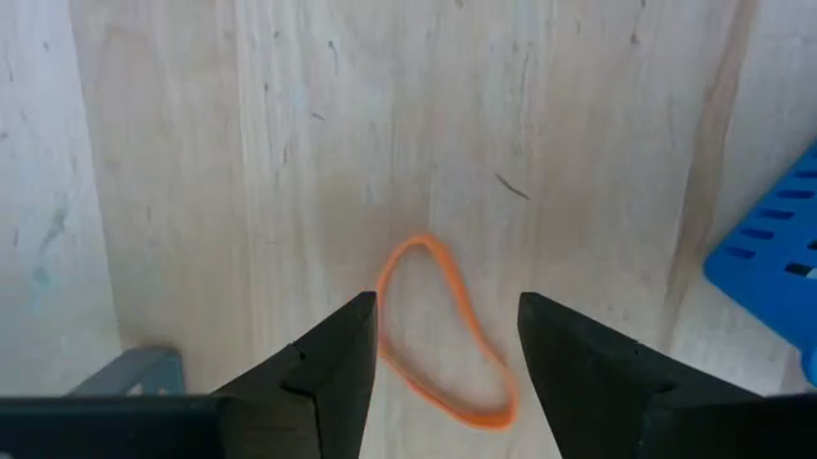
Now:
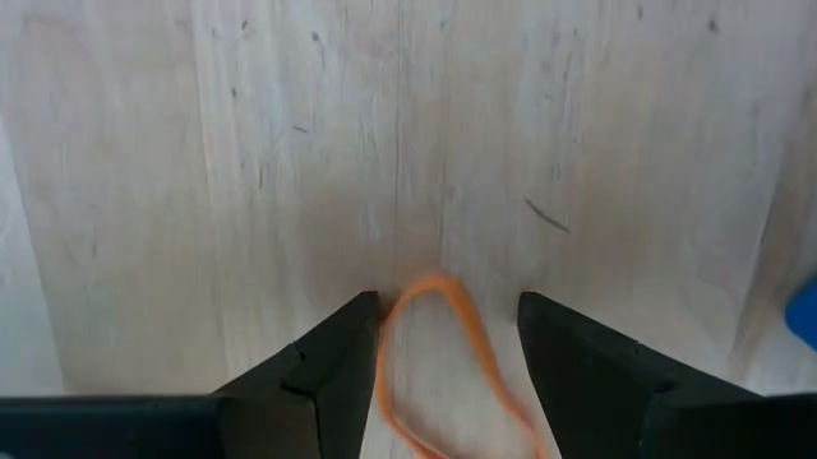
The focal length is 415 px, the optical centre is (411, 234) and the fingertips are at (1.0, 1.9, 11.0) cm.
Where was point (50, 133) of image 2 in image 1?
[119, 118]
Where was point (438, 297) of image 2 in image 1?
[426, 253]
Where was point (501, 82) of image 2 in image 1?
[474, 80]
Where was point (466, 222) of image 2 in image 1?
[448, 190]
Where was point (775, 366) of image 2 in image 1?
[700, 311]
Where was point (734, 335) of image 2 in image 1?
[666, 287]
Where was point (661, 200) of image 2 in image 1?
[602, 176]
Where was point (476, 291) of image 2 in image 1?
[457, 248]
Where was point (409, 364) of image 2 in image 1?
[402, 311]
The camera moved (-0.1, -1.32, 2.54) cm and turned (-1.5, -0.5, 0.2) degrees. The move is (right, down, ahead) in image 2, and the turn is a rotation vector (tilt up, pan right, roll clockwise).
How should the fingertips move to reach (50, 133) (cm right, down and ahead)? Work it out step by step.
Same point in image 1: (119, 118)
Lens distortion: small
With the camera's turn undone = (119, 118) rotated by (1.5, 0.5, -0.2) degrees = (122, 108)
Parallax in x = 122 - 50 = 72 px
Pixels from centre = 122 - 411 = -289 px
Depth = (focal length * move right - pixels from centre * move ahead) / parallax = (415 * (-0.1) - (-289) * 2.54) / 72 = (-41.5 - (-734.06)) / 72 = 692.56 / 72 = 9.6 cm
Right of the camera: about -8.5 cm
Down from the camera: about -2.4 cm
Offset = (right, down, depth) - fingertips = (-8.5, -2.4, 9.6) - (1.0, 1.9, 11.0) = (-9.5, -4.3, -1.4) cm
Between the fingers? no
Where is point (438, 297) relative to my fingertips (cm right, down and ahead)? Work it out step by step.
Same point in image 1: (426, 253)
Lens distortion: small
With the camera's turn undone = (426, 253) rotated by (1.5, 0.5, -0.2) degrees = (430, 242)
Parallax in y = 242 - 297 = -55 px
Pixels from centre = 242 - 234 = 8 px
Depth = (focal length * move down - pixels from centre * move ahead) / parallax = (415 * (-1.32) - 8 * 2.54) / (-55) = (-547.8 - 20.32) / (-55) = -568.12 / (-55) = 10.3 cm
Right of the camera = (x - centre x) * depth / focal length = (438 - 411) * 10.3 / 415 = 0.7 cm
Down from the camera = (y - centre y) * depth / focal length = (297 - 234) * 10.3 / 415 = 1.6 cm
Offset = (right, down, depth) - fingertips = (0.7, 1.6, 10.3) - (1.0, 1.9, 11.0) = (-0.3, -0.3, -0.7) cm
Between the fingers? yes
